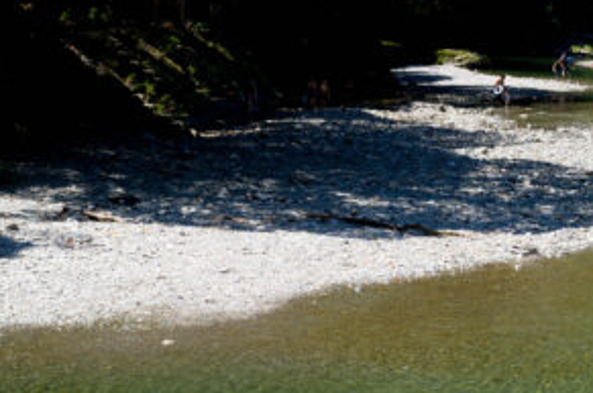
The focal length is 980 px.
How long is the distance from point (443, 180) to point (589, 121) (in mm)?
19651

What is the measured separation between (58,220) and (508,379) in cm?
1058

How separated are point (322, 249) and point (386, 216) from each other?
3222 millimetres

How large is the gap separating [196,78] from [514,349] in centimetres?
2873

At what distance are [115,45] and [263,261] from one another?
21424mm

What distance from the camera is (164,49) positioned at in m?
41.0

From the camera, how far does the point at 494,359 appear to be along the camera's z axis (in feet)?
44.8

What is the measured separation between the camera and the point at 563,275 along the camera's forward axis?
58.7 ft

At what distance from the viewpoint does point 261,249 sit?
18851mm

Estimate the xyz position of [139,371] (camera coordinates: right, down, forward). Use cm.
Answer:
(-204, 231, 1323)

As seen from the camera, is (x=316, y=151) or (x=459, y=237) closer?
(x=459, y=237)

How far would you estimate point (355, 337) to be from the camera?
1460cm

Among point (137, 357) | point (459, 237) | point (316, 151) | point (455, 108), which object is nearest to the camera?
point (137, 357)

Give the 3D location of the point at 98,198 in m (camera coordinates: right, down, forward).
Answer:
(-4.31, 0.04, 22.27)

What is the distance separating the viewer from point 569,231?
21110 mm

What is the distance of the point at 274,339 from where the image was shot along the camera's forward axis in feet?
47.5

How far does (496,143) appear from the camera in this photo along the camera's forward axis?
34227 millimetres

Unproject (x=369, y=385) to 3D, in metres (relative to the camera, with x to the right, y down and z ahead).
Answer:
(0.96, 2.46, 12.70)

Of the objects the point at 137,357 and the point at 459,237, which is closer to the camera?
the point at 137,357

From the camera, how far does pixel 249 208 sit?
2202 cm

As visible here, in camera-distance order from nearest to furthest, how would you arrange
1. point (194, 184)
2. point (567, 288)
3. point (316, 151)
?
point (567, 288) → point (194, 184) → point (316, 151)

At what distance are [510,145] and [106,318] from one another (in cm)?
2159

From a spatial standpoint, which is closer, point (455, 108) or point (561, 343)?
point (561, 343)
